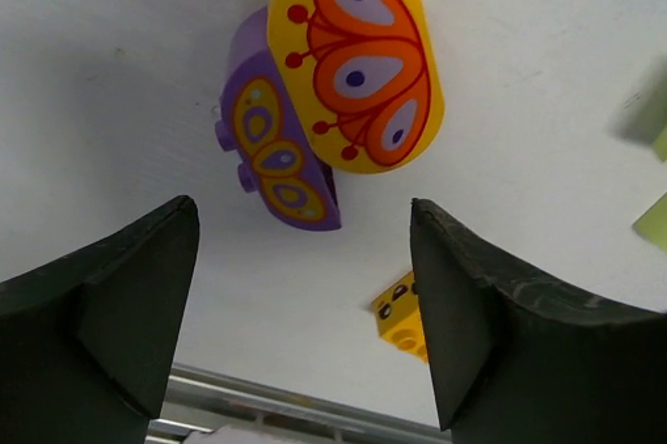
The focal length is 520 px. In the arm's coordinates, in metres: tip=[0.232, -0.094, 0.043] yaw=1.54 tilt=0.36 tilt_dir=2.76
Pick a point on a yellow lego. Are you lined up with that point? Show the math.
Yellow lego: at (396, 309)
Spot straight below the gripper: (300, 202)
Error right in the image ≈ 0.039 m
Error up in the image ≈ -0.076 m
Image right, in the arm's axes = (cos(yaw), sin(yaw)) = (cos(1.54), sin(1.54)) = (0.031, 1.000)
Image up, in the arm's axes = (-sin(yaw), cos(yaw)) = (-1.000, 0.031)
Move = error right × image right + error up × image up = 0.039 × (0.031, 1.000) + (-0.076) × (-1.000, 0.031) = (0.077, 0.037) m
Goal = tip + move = (0.232, -0.094) + (0.077, 0.037) = (0.309, -0.057) m
Distance to move = √(0.077² + 0.037²) = 0.085 m
Lined up (within 0.02 m)? 0.085 ≥ 0.02, so no
